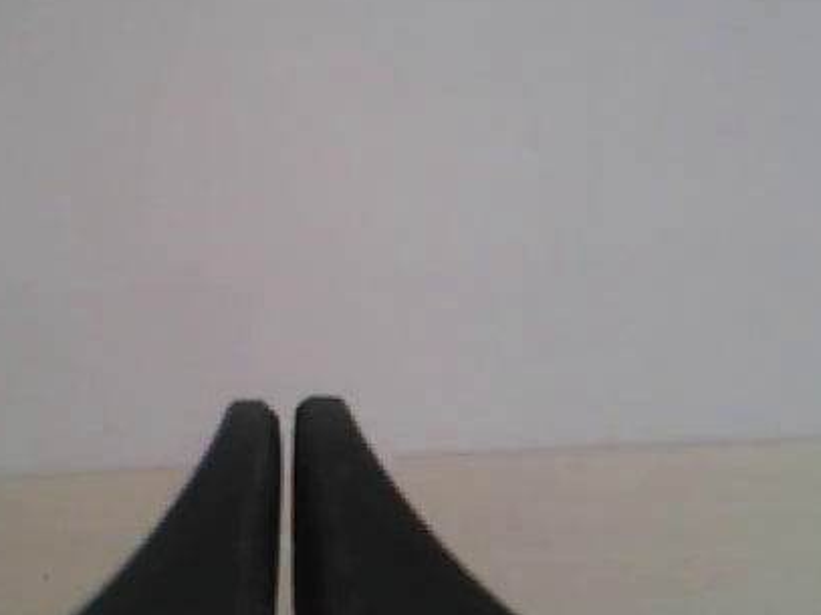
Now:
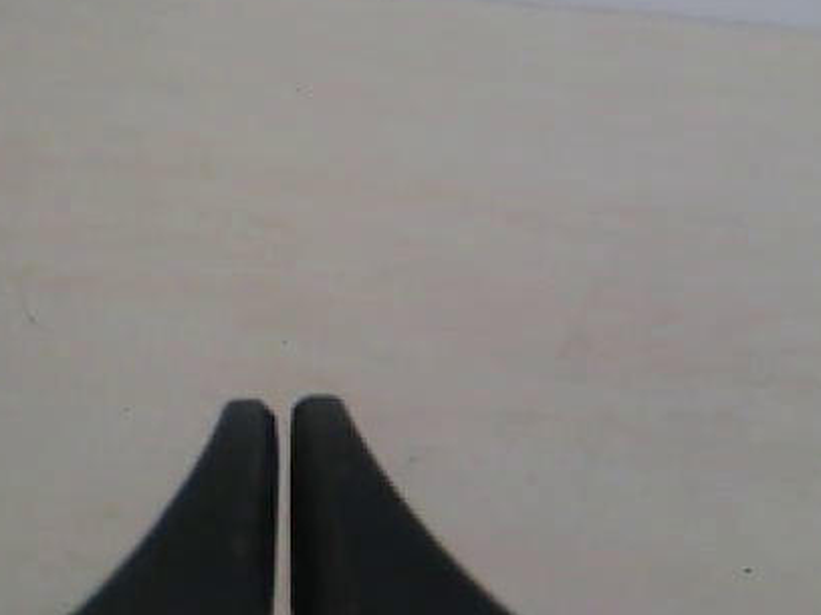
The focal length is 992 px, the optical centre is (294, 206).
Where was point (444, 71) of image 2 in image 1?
[525, 557]
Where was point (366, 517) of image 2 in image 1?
on the gripper
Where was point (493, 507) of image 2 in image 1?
out of view
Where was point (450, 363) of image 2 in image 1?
out of view
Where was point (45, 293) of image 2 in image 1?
out of view
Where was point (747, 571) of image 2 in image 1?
out of view
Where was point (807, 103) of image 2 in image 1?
out of view
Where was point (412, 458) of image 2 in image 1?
out of view
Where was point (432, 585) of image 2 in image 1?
on the gripper
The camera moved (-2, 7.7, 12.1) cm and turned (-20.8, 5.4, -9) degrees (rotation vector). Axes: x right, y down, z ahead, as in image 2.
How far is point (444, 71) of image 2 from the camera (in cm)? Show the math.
Match in image 1: (525, 557)
Lens distortion: small
Corrected for the turn = (525, 557) rotated by (20.8, -5.4, 9) degrees = (391, 204)
Parallax in y = 204 - 71 = 133 px
Pixels from centre = 204 - 206 = -2 px
Depth = (focal length * move down - pixels from centre * move ahead) / parallax = (992 * 7.7 - (-2) * 12.1) / 133 = (7638.4 - (-24.2)) / 133 = 7662.6 / 133 = 57.6 cm
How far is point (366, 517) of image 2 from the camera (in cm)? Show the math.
Match in image 1: it moves with the camera, so can't triangulate
Estimated depth ≈ 8.7 cm
